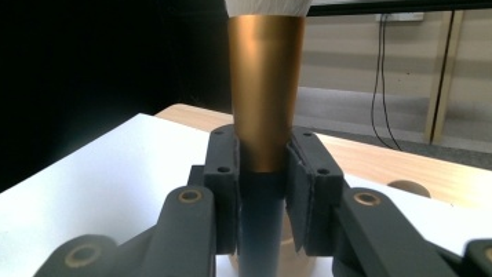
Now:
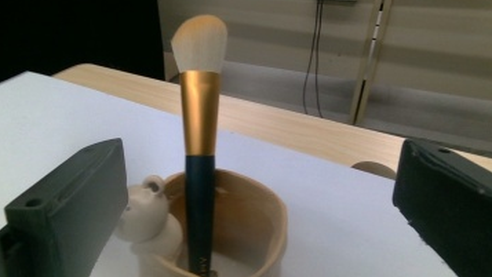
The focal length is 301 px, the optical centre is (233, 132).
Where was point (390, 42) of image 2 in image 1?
[465, 56]
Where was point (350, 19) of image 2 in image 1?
[417, 38]
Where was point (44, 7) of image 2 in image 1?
[141, 55]
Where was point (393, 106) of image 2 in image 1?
[478, 122]
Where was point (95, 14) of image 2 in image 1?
[179, 56]
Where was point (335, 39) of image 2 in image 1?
[402, 58]
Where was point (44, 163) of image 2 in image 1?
[159, 180]
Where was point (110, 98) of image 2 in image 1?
[199, 132]
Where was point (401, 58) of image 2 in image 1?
[480, 72]
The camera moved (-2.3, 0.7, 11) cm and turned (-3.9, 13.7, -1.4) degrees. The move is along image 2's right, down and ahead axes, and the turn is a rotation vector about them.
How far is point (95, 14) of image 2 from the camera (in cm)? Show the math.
In image 1: (179, 56)
Lens distortion: small
Corrected for the turn = (179, 56) rotated by (3.9, -13.7, 1.4) degrees = (100, 25)
Parallax in y = 25 − 14 = 11 px
Pixels from centre = 25 − 132 = -107 px
Depth = (focal length × move down − pixels from centre × move ahead) ÷ parallax = (301 × 0.7 − (-107) × 11) ÷ 11 = (210.7 − (-1177)) ÷ 11 = 1387.7 ÷ 11 = 126.2 cm
